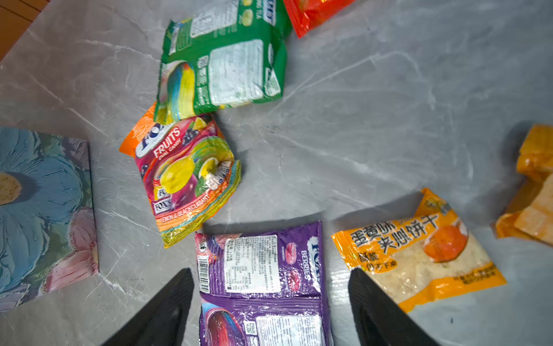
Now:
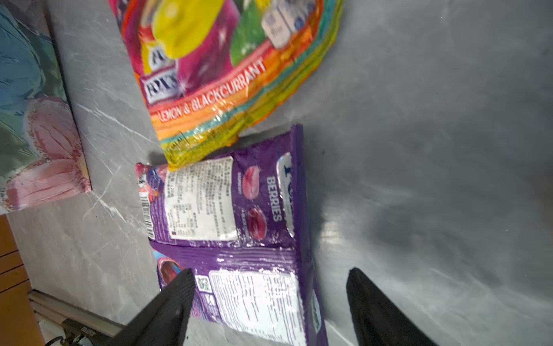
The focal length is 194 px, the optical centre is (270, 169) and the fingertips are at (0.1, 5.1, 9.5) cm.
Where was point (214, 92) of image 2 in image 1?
[188, 207]
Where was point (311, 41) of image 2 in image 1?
[227, 185]
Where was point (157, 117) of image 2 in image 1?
[160, 220]
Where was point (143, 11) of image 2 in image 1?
[155, 173]
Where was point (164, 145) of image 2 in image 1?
[162, 234]
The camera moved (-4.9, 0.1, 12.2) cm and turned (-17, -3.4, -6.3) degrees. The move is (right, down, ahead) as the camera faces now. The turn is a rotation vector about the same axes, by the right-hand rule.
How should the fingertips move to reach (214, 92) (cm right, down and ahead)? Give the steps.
Same point in image 1: (188, 207)
Lens distortion: small, but non-square pixels can throw off triangulation
Depth ≈ 9.6 cm
Right of the camera ≈ -2.7 cm
Down from the camera ≈ -3.5 cm
Offset = (right, down, depth) - fingertips = (-2.7, -3.5, 9.6) - (0.1, 5.1, 9.5) = (-2.8, -8.6, 0.1) cm
Between the fingers? no
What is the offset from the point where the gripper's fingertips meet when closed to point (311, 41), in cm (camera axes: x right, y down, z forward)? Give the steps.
Same point in image 1: (227, 185)
Lens distortion: small, but non-square pixels can throw off triangulation
Depth ≈ 8.3 cm
Right of the camera ≈ 1.8 cm
Down from the camera ≈ -5.1 cm
Offset = (right, down, depth) - fingertips = (1.8, -5.1, 8.3) - (0.1, 5.1, 9.5) = (1.7, -10.2, -1.2) cm
Between the fingers? no
